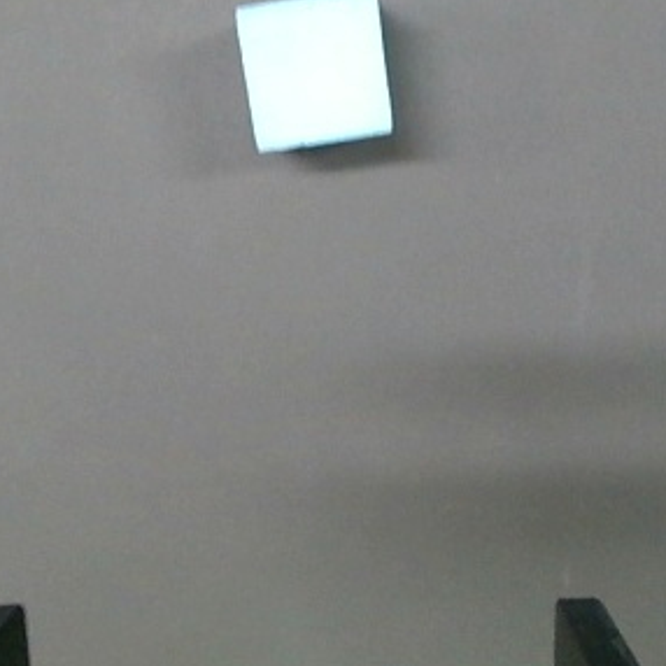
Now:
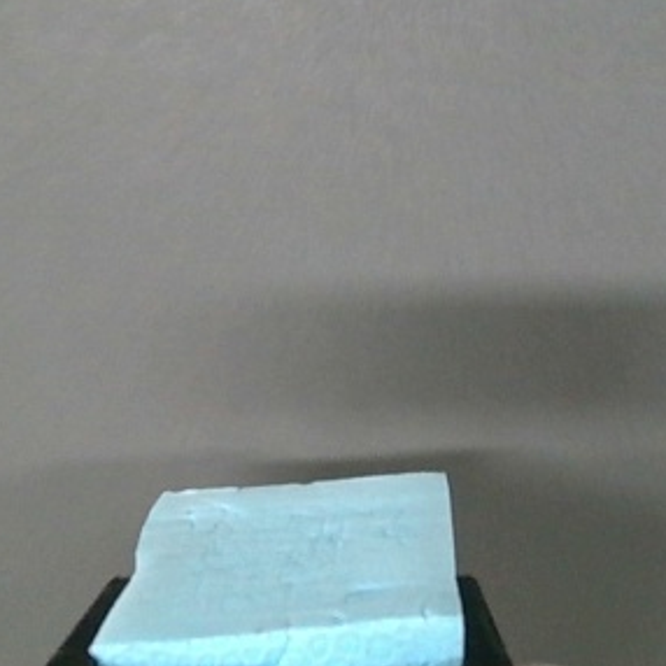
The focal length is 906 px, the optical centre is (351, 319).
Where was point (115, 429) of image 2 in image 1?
[197, 30]
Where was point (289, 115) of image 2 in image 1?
out of view
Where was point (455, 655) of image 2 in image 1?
moved
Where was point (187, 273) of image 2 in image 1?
out of view
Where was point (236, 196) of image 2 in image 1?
out of view
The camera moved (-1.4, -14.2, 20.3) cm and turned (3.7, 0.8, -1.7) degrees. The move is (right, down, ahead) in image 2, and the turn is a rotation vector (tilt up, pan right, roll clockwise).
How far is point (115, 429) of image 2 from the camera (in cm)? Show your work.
Match in image 1: (197, 30)
Lens distortion: small
Without the rotation = (197, 30) rotated by (-3.7, -0.8, 1.7) degrees = (195, 88)
Shift in y = 88 − 429 = -341 px
Pixels from centre = 88 − 319 = -231 px
Depth = (focal length × move down − pixels from centre × move ahead) / shift = (906 × (-14.2) − (-231) × 20.3) / (-341) = (-12865.2 − (-4689.3)) / (-341) = -8175.9 / (-341) = 24.0 cm
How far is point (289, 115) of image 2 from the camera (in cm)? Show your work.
Match in image 1: out of view, so can't triangulate
Depth ≈ 22.1 cm
